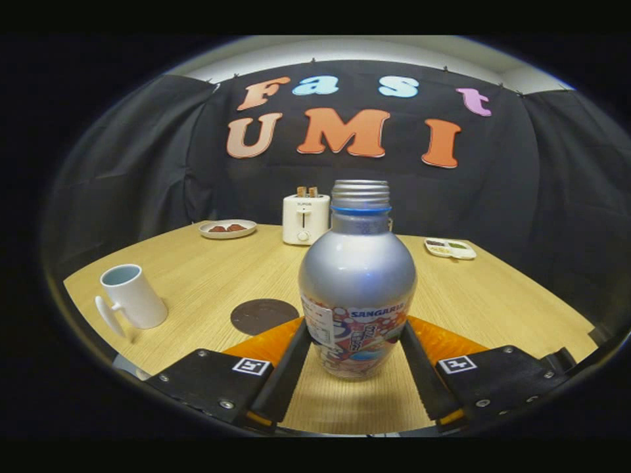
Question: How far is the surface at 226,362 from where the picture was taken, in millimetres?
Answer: 74

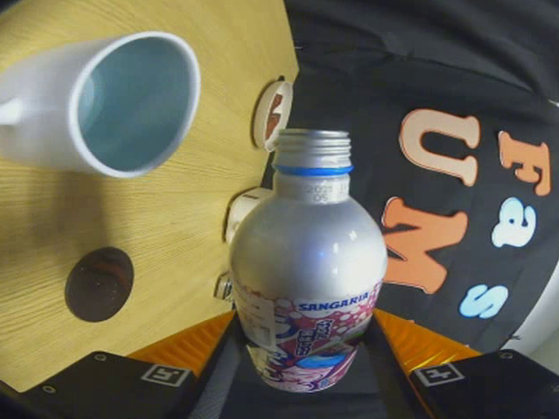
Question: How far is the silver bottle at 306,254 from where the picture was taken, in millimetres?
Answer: 96

